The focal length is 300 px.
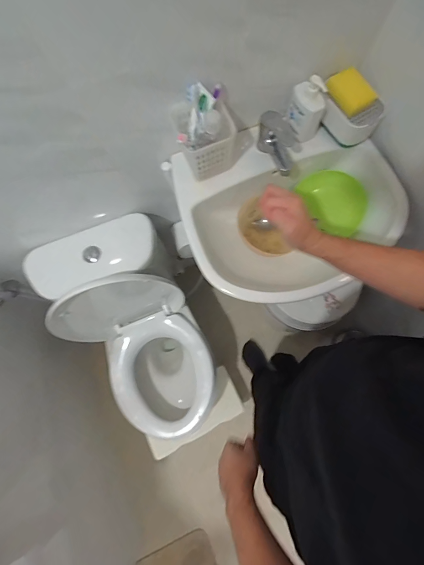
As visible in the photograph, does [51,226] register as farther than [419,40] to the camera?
Yes

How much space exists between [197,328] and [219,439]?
1.819ft

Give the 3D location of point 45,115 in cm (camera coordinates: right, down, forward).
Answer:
(-27.7, -28.3, 51.3)

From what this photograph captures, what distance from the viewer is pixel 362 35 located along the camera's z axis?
22.94 inches

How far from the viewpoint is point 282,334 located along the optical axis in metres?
1.400

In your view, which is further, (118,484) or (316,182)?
(118,484)

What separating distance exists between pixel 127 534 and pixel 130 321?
78.8 cm

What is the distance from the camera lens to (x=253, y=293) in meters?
0.613

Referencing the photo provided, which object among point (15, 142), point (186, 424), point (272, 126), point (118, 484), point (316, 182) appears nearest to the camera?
point (15, 142)

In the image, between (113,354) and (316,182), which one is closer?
(316,182)

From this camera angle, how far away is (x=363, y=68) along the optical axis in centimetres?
67.4

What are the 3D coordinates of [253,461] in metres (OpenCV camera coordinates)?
(0.080, 0.335, 0.580)

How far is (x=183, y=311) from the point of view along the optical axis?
3.669 feet

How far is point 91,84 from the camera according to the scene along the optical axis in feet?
1.530

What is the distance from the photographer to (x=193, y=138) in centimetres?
59.8

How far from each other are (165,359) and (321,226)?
33.56 inches

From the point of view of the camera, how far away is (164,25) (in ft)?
1.380

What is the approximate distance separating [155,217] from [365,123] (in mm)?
636

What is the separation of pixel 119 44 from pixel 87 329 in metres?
0.856

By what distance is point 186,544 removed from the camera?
4.156 feet

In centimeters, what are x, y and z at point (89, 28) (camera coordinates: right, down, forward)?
(-16.5, -34.4, 39.9)

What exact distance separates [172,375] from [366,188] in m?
0.897

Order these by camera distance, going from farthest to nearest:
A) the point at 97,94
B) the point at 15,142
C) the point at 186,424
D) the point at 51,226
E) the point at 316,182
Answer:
the point at 186,424 > the point at 51,226 > the point at 316,182 > the point at 15,142 > the point at 97,94
